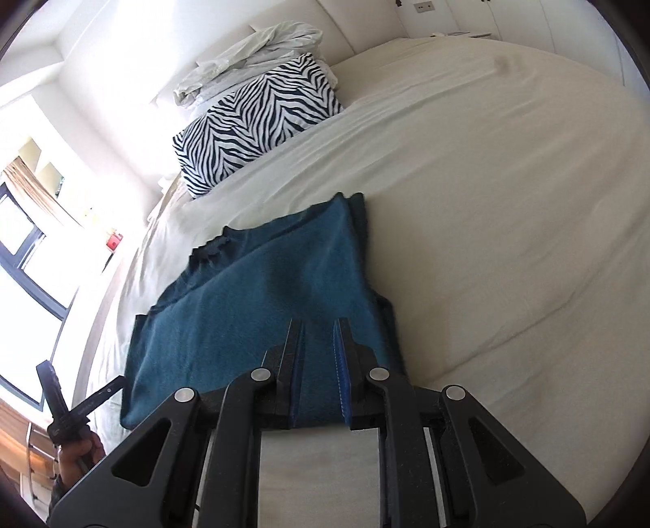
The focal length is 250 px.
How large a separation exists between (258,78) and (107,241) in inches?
91.74

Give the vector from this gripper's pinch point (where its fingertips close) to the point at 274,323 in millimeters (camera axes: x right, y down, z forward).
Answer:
(-43, 26, 104)

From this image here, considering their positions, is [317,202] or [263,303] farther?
[317,202]

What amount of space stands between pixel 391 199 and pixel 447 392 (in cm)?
23.4

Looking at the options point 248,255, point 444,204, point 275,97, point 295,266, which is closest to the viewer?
point 444,204

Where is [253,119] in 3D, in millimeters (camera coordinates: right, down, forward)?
(-185, -409, 636)

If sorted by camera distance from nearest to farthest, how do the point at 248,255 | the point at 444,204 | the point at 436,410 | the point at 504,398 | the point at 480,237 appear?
the point at 436,410 < the point at 504,398 < the point at 480,237 < the point at 444,204 < the point at 248,255

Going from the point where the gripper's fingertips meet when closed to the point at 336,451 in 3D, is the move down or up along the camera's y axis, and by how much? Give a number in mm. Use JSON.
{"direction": "down", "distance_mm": 100}

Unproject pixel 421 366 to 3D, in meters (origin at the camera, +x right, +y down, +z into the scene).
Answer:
(0.072, 0.074, 0.150)

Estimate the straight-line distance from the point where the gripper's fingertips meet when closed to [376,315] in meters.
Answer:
0.069

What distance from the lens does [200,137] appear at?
2.243 feet

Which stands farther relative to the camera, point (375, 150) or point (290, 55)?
point (290, 55)

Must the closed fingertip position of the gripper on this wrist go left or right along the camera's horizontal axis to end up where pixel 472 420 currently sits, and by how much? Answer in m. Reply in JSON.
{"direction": "right", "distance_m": 0.045}

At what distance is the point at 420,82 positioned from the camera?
439 mm

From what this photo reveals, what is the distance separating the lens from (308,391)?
17.3 centimetres

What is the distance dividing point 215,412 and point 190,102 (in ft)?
3.529

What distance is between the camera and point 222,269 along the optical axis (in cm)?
36.6

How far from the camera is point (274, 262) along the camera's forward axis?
284mm

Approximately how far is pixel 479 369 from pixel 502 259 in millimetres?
88

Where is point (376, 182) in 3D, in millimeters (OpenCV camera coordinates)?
(75, -95, 299)

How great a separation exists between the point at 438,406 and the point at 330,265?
180 mm

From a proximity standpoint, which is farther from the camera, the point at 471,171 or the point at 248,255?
the point at 248,255

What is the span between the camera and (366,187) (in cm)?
30.3

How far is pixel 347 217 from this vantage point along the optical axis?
0.261m

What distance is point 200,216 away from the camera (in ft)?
1.975

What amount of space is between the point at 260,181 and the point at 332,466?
20.38 inches

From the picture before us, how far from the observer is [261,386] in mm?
71
